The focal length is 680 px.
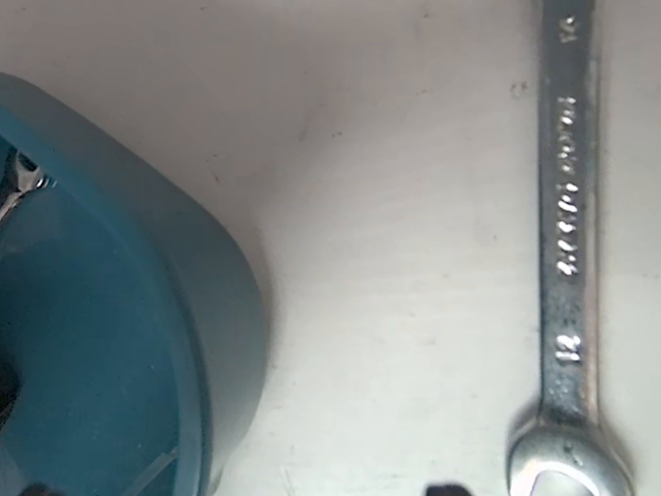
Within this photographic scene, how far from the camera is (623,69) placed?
0.543ft

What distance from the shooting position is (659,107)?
6.48 inches

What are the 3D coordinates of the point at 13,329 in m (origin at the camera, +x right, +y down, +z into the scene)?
(-0.103, 0.024, 0.214)

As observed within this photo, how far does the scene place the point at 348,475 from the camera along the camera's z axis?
0.645ft

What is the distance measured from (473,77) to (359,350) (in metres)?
0.073

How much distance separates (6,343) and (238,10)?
0.125 m

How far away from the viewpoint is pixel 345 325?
0.191m

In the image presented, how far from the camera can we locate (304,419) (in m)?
0.198

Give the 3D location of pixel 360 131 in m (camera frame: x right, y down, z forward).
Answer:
(0.007, -0.030, 0.184)

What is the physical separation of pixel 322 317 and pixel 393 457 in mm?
37

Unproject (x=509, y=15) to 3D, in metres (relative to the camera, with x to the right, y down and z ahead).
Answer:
(0.043, -0.054, 0.170)

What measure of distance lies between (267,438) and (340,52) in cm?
10.3

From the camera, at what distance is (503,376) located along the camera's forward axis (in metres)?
0.182

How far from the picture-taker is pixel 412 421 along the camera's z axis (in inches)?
7.47

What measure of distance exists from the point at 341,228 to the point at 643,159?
0.073 meters

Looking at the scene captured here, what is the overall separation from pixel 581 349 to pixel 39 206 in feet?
0.512

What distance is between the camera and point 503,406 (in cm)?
18.3

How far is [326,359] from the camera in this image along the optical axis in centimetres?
19.4
